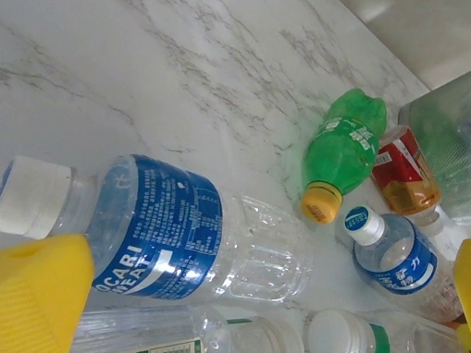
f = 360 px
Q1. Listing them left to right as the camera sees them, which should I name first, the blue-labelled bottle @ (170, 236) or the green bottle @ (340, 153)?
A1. the blue-labelled bottle

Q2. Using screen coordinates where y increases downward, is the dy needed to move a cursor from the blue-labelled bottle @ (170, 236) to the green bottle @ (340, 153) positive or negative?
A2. negative

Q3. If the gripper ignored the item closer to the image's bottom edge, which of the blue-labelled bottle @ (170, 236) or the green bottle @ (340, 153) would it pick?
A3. the green bottle

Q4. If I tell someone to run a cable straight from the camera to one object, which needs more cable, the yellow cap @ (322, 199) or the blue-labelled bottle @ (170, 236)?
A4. the yellow cap

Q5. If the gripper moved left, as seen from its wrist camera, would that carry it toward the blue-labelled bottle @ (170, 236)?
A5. yes

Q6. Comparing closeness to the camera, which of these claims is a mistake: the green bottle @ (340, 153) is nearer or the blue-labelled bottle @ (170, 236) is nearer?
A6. the green bottle is nearer

